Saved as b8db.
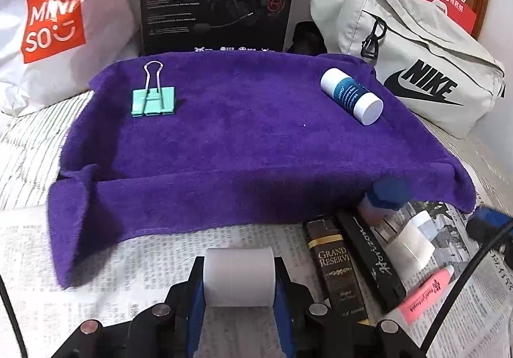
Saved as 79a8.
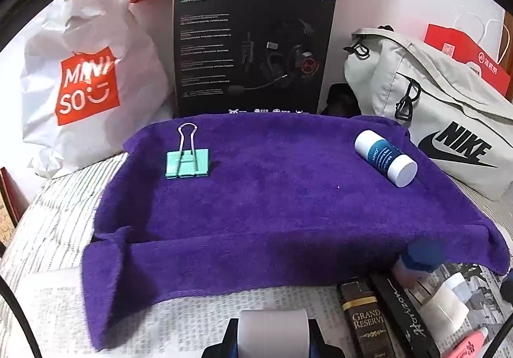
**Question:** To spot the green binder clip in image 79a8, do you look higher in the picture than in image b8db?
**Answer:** No.

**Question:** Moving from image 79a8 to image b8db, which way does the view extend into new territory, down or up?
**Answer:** Down.

